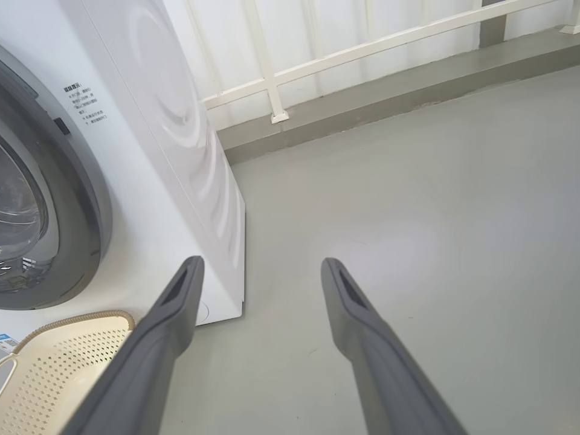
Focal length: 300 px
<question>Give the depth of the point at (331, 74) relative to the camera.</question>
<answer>1088 mm</answer>
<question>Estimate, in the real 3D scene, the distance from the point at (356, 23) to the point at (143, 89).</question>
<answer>870 mm</answer>
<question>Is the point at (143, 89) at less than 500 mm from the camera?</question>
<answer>Yes</answer>
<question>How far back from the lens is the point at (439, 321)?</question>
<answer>461 mm</answer>
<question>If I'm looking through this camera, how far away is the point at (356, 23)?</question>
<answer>972 mm</answer>
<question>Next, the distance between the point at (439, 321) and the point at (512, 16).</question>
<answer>1164 mm</answer>
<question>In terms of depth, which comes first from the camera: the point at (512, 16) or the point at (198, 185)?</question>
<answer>The point at (198, 185)</answer>
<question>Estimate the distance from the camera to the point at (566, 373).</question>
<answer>368 mm</answer>
